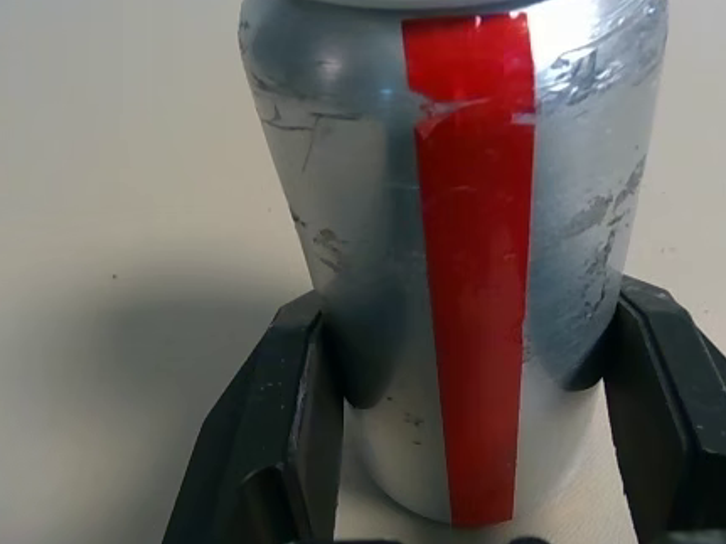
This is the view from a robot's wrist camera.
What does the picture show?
It shows a silver can-like cylinder with a red stripe of tape between the black fingers of a gripper.

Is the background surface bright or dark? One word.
Bright

Distance from camera: which is greater, the surface at (x=115, y=499) or the surface at (x=283, y=485)?
the surface at (x=115, y=499)

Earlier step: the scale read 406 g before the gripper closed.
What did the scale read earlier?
406 g

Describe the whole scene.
A scuffed silver cylinder, which looks like a metal can, sits between two black gripper fingers. A strip of shiny red tape runs down its side. The background is a plain, pale surface with a soft shadow on the left.

How far is the point at (x=457, y=208) from where the picture was taken?
7 cm

Along the viewing direction, how far away is the surface at (x=277, y=421)?
9 cm

